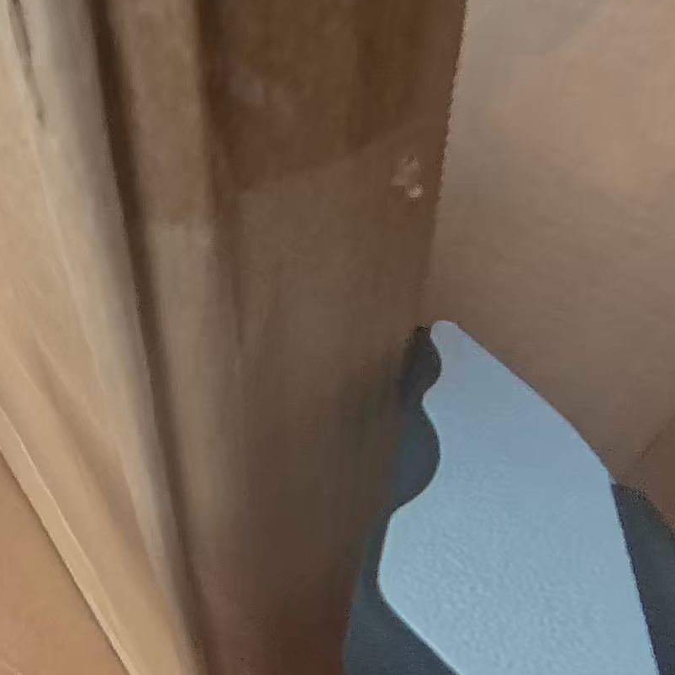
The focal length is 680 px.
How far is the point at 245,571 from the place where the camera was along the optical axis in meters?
0.118

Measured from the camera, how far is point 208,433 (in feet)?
0.310

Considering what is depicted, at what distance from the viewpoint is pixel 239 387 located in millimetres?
92

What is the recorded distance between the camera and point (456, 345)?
123 millimetres

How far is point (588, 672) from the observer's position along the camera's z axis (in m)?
0.071

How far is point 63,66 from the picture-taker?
6.0 centimetres

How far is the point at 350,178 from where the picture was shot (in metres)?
0.088

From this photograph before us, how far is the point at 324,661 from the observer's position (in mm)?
156

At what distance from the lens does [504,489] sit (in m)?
0.092
